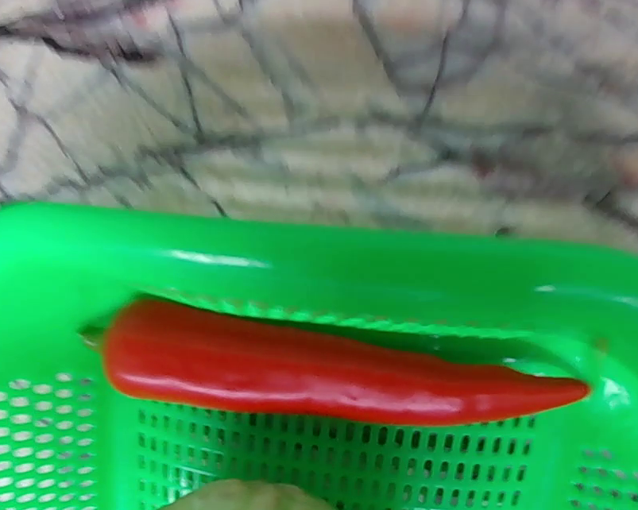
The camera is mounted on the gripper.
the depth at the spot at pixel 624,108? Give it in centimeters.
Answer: I'd estimate 18.8 centimeters.
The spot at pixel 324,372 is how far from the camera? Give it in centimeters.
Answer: Close to 17.8 centimeters.
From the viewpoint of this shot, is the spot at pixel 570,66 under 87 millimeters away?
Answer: no
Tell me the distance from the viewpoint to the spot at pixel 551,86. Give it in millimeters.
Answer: Maybe 195 millimeters.
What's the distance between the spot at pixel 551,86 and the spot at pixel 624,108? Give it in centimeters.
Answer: Looks like 3.4 centimeters.
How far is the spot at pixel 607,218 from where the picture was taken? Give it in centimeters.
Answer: I'd say 19.0 centimeters.
